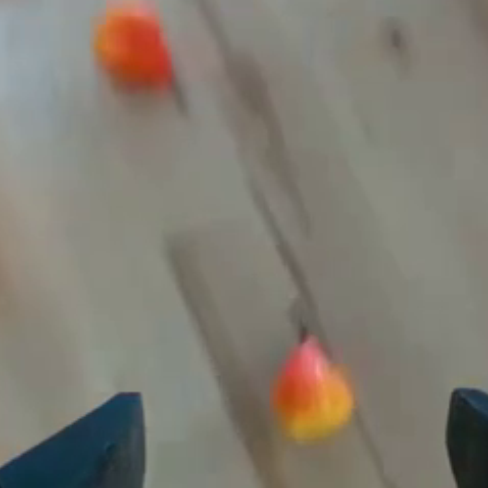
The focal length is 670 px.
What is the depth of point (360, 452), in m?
0.257
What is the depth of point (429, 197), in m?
0.274
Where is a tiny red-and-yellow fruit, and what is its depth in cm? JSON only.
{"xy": [309, 393], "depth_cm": 23.4}
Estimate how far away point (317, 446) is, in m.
0.257
